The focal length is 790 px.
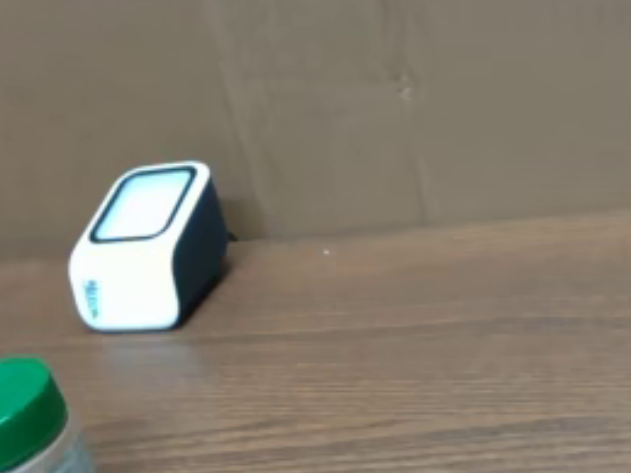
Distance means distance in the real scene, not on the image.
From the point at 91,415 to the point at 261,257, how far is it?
0.708 feet

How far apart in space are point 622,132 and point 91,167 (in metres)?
0.47

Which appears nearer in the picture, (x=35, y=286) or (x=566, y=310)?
(x=566, y=310)

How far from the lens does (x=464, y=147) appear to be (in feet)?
2.02

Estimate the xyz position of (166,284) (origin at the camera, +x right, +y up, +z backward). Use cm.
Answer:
(-10.4, -3.4, -56.9)

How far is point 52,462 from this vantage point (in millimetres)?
367

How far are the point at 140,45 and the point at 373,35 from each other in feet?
0.67

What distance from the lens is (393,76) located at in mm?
611

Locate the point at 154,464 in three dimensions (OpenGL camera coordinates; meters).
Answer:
(-0.087, -0.125, -0.437)

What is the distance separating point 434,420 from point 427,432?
0.037ft

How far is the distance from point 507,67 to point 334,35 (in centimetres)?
13.4

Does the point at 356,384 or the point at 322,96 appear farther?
the point at 322,96

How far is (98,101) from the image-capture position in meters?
0.71

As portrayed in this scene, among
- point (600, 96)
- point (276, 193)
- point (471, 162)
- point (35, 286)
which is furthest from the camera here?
point (35, 286)

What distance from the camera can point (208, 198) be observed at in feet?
2.03

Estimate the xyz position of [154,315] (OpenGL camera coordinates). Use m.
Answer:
(-0.115, -0.058, -0.580)

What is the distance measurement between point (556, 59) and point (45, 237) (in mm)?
518

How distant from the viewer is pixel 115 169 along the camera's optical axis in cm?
73.7

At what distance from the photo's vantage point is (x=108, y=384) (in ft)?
1.74

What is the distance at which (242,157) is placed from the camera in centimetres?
68.5

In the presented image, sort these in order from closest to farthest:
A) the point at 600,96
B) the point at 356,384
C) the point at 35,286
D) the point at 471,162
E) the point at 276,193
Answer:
the point at 356,384, the point at 600,96, the point at 471,162, the point at 276,193, the point at 35,286

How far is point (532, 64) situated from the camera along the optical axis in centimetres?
57.1

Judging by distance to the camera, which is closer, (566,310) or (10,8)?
(566,310)
